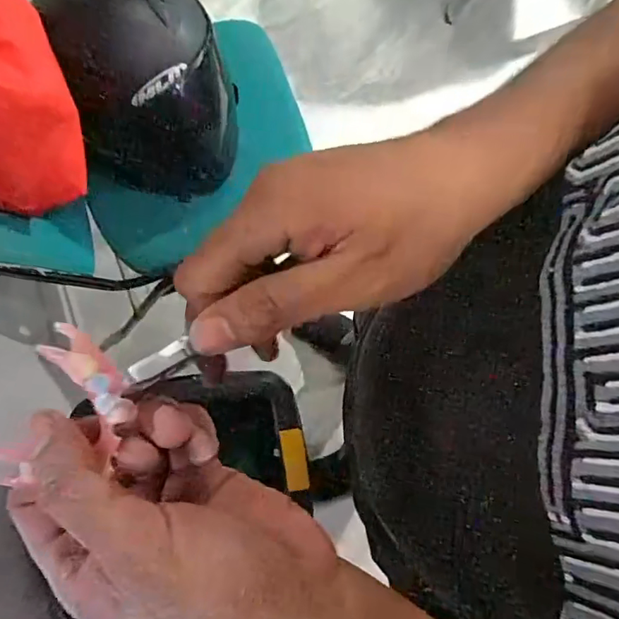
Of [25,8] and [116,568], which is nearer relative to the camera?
[116,568]

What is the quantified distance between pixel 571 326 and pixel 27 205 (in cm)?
67.3

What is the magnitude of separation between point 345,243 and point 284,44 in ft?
4.714

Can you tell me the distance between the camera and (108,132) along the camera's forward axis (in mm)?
820

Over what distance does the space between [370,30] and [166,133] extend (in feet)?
3.002

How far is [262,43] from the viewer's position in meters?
0.930

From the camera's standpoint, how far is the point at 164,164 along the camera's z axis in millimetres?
875

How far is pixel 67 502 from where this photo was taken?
0.163 m

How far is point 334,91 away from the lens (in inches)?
58.79

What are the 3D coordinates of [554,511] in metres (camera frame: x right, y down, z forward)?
(0.085, 0.072, 0.195)

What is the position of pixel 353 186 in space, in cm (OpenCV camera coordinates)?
(1.5, -4.4, 19.5)

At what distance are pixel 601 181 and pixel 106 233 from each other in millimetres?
819

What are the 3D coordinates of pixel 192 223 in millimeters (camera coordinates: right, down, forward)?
(-212, -152, 930)

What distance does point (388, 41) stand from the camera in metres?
1.512

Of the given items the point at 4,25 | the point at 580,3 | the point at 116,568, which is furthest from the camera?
the point at 580,3

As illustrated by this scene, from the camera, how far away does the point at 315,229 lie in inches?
7.60

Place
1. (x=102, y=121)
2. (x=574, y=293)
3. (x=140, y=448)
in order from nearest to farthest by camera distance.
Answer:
(x=140, y=448) → (x=574, y=293) → (x=102, y=121)

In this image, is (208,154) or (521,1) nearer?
(208,154)

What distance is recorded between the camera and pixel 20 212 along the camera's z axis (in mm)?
675

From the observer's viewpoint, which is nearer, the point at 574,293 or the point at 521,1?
the point at 574,293

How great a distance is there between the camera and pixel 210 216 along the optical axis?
3.076 feet

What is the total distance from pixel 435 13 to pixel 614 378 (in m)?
1.594

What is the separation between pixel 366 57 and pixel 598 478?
5.024 ft
